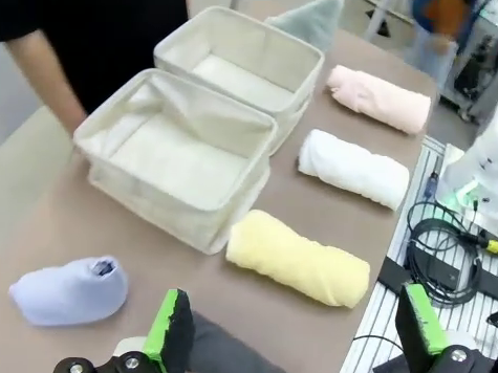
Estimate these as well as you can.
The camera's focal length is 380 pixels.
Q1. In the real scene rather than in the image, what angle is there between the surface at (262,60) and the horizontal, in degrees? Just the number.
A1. 85

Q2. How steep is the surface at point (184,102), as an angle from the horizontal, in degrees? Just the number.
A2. 64

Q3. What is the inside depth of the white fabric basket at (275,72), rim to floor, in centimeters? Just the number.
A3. 12.8

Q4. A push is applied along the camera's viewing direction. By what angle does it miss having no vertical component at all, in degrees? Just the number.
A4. 57

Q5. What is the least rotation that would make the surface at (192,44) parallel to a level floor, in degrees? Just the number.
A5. 81

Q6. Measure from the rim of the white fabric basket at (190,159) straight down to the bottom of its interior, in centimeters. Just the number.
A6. 12.5

